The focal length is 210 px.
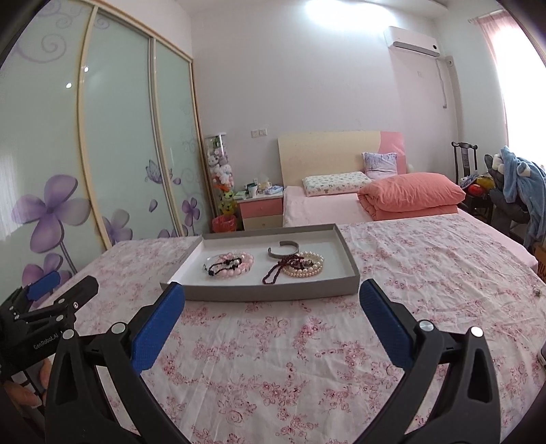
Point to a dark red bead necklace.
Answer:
(274, 275)

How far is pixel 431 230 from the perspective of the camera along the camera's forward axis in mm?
414

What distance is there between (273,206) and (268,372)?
76.45 inches

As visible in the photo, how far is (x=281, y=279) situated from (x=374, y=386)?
0.236m

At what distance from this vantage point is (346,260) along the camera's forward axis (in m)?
0.353

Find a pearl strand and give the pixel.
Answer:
(307,272)

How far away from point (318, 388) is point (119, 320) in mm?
332

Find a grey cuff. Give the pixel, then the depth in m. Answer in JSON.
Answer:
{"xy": [283, 249], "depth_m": 0.450}

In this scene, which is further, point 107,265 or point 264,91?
point 264,91

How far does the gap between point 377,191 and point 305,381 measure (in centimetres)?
122.9

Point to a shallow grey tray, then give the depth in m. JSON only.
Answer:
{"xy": [269, 292], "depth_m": 0.291}

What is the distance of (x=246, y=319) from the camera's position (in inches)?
10.68

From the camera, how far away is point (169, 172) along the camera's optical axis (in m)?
1.610

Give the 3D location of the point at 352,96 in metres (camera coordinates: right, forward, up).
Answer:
(0.907, 1.968, 1.423)

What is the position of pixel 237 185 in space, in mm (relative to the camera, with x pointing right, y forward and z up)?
(-413, 2419, 420)

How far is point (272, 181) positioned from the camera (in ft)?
7.801

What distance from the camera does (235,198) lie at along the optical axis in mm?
2109

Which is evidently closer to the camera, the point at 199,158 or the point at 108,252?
the point at 108,252

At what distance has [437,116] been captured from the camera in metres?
1.883

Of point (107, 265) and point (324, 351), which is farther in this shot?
point (107, 265)

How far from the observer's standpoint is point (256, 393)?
0.528 feet
